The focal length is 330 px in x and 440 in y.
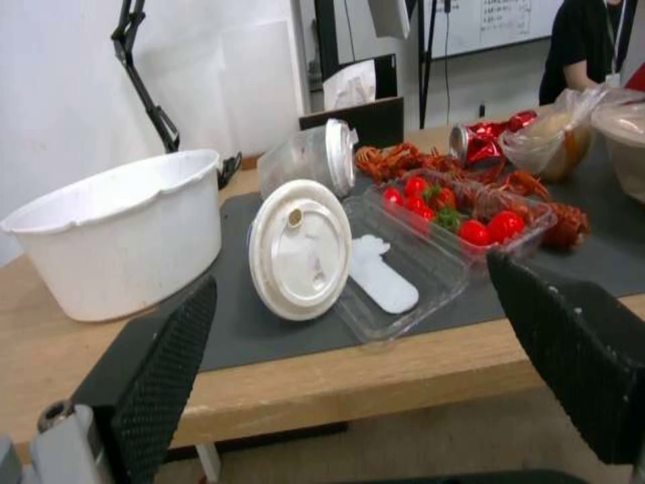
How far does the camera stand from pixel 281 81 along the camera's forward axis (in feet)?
2.447

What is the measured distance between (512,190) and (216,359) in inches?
12.78

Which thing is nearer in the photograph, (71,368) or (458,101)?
(71,368)

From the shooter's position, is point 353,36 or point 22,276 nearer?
point 22,276

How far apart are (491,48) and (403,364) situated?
2741mm

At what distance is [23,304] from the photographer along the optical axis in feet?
1.360

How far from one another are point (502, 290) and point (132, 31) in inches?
29.02

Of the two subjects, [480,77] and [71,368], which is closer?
[71,368]

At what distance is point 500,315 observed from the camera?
0.250 meters

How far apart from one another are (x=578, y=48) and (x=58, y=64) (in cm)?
204.4

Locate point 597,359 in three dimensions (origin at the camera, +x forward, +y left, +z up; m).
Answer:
(0.070, -0.060, -0.019)

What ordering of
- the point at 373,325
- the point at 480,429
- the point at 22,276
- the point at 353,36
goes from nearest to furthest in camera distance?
the point at 373,325 → the point at 22,276 → the point at 480,429 → the point at 353,36

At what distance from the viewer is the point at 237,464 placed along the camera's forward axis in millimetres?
1054

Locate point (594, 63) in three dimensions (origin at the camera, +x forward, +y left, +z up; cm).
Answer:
(153.8, -129.1, 64.0)

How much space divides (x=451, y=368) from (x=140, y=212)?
288mm

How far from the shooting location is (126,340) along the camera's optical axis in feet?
0.274

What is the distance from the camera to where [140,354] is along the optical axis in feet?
0.257

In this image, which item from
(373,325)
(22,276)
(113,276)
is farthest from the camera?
(22,276)

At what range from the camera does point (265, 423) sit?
23.1 cm

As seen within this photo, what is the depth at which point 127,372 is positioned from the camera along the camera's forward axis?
0.074m

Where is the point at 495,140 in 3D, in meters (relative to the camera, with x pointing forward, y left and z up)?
(0.507, -0.270, 0.121)

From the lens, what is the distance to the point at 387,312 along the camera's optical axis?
271mm

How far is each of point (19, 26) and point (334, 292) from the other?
91.3cm
